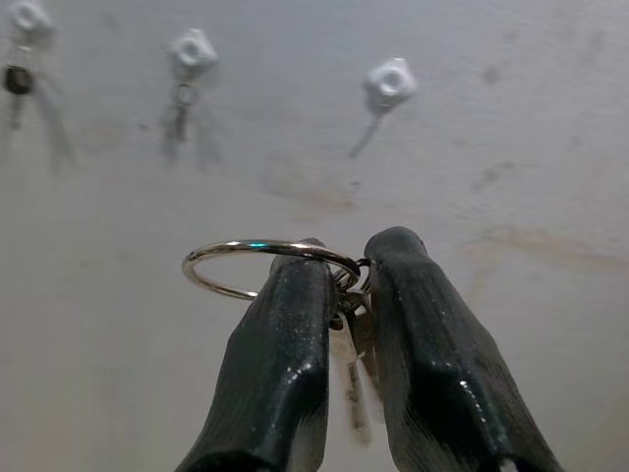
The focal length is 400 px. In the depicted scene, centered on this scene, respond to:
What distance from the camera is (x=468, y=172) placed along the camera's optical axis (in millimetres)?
455

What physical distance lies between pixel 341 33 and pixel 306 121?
0.335 ft

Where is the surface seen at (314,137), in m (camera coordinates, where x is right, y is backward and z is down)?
(0.001, -0.473, -0.111)

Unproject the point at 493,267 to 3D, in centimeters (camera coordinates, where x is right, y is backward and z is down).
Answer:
(21.8, -47.8, 4.6)

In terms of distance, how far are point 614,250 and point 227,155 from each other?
0.467 meters

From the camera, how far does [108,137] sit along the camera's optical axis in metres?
0.514

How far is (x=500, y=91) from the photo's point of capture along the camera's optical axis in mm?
428

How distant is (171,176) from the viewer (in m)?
0.513

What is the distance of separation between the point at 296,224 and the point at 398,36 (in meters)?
0.244

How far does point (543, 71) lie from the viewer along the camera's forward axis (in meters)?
0.416

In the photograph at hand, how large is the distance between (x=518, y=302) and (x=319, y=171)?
29.0cm

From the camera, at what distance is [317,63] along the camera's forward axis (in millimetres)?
450

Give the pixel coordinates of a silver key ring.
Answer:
[267,258]

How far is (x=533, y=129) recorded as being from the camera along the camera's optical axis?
1.417 ft

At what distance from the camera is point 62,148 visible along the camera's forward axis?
20.88 inches
